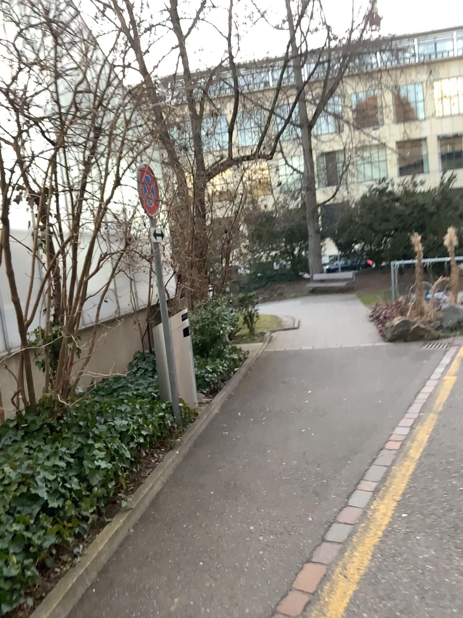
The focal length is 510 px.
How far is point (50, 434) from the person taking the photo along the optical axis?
3.42m

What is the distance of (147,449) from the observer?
152 inches

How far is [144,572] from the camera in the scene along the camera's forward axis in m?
2.57

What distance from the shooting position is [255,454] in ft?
13.0

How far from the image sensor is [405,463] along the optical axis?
11.7 feet

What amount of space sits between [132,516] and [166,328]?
1.99 metres

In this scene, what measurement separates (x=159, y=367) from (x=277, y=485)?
1687 millimetres

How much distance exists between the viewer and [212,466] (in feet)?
12.5

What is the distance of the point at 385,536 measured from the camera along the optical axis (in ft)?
8.84

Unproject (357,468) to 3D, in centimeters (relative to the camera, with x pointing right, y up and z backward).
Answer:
(88, -115, -356)

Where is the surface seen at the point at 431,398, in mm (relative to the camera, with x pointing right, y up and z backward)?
(1896, -904, -4820)

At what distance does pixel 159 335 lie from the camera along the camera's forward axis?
15.4 ft

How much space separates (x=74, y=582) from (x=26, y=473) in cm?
73

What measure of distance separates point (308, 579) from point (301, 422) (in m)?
2.22

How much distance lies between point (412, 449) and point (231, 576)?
1894 millimetres

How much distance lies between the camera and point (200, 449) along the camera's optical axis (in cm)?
418

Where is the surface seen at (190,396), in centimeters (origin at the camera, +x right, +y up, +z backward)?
(-37, -86, -472)
